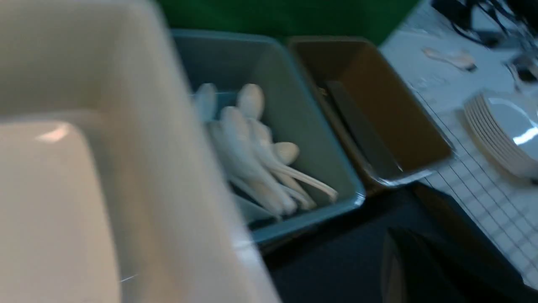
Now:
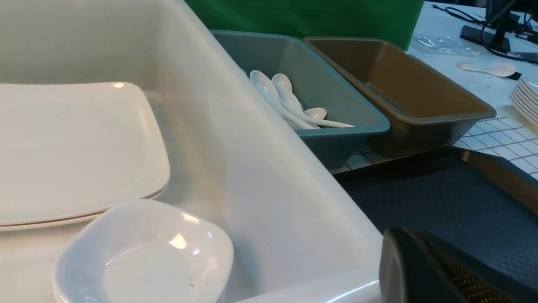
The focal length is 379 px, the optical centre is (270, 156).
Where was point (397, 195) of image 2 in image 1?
[361, 255]
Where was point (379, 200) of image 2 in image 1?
[345, 264]
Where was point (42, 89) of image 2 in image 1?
out of view
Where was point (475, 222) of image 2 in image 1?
hidden
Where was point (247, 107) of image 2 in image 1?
[239, 251]
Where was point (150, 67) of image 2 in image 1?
[91, 88]
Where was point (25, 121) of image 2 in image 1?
out of view
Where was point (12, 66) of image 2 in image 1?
out of view
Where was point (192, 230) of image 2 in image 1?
out of view
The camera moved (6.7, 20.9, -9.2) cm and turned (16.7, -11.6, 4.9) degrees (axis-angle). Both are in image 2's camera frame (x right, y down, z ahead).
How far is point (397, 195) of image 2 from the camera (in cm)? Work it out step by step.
Match in image 1: (361, 255)
Lens distortion: small
Without the rotation = (361, 255) rotated by (-16.7, 11.6, -4.9) degrees = (483, 387)
Shift in y = 387 − 195 = 192 px
Pixels from centre = 387 − 156 = 231 px
Depth = (focal length × move down − pixels from centre × move ahead) / shift = (379 × 20.9 − 231 × (-9.2)) / 192 = (7921.1 − (-2125.2)) / 192 = 10046.3 / 192 = 52.3 cm
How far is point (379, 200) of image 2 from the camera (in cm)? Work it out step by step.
Match in image 1: (345, 264)
Lens distortion: small
Without the rotation = (345, 264) rotated by (-16.7, 11.6, -4.9) degrees = (464, 400)
Shift in y = 400 − 200 = 200 px
Pixels from centre = 400 − 156 = 244 px
Depth = (focal length × move down − pixels from centre × move ahead) / shift = (379 × 20.9 − 244 × (-9.2)) / 200 = (7921.1 − (-2244.8)) / 200 = 10165.9 / 200 = 50.8 cm
